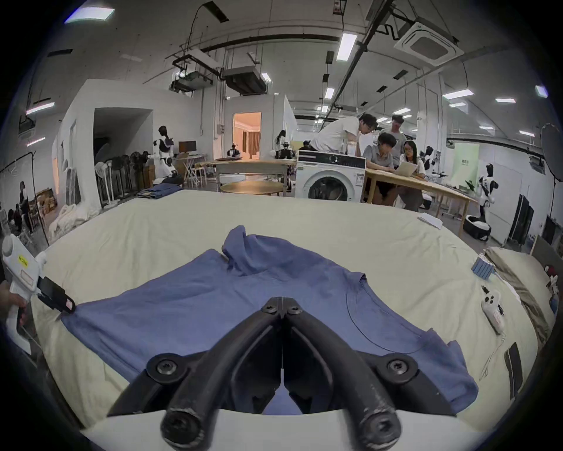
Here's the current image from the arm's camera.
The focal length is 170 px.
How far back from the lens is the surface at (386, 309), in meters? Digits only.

0.237

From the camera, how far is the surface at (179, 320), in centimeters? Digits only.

21.1

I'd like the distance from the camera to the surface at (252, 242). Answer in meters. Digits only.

0.344

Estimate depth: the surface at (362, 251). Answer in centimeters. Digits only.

42.9

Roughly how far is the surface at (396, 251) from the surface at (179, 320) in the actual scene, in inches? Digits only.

22.4

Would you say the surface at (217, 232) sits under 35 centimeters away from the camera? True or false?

false

